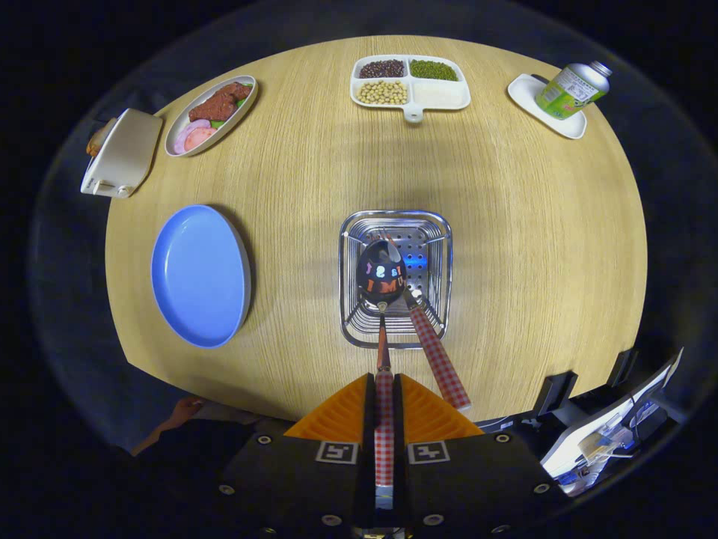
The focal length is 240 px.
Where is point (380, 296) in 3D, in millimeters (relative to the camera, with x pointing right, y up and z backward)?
(16, -24, -185)

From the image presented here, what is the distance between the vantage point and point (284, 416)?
12.43 inches

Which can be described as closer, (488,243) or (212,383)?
(488,243)

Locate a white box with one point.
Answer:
[121, 153]

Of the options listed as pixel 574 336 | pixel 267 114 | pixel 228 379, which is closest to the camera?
pixel 574 336

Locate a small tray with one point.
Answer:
(527, 96)

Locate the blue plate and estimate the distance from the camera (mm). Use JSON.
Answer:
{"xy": [200, 277], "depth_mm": 301}

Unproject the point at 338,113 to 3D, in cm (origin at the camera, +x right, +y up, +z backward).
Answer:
(-3.4, 23.4, -25.8)

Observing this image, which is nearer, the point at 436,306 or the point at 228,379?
the point at 436,306

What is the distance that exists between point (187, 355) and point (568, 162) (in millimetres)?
694

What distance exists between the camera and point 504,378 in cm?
24.6

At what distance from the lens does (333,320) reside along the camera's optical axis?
0.911 ft

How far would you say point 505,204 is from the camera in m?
0.232

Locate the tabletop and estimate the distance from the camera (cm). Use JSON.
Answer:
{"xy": [529, 247], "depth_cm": 23.0}

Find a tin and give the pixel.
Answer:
(572,90)

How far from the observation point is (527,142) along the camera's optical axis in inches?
8.52

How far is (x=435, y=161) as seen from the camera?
0.797ft

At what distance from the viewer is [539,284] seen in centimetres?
23.0

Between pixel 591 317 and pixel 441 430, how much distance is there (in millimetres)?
318

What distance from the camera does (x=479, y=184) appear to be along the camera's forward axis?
9.29 inches

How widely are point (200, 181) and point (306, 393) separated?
39.4 cm

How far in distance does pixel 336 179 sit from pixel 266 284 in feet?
0.543

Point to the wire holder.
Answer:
[416,251]
